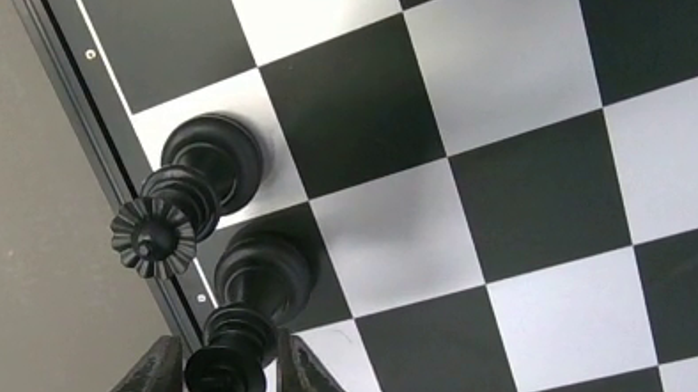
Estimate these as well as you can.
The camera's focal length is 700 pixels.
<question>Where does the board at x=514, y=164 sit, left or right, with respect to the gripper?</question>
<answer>right</answer>
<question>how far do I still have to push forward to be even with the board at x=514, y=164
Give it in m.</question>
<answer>0.042 m</answer>
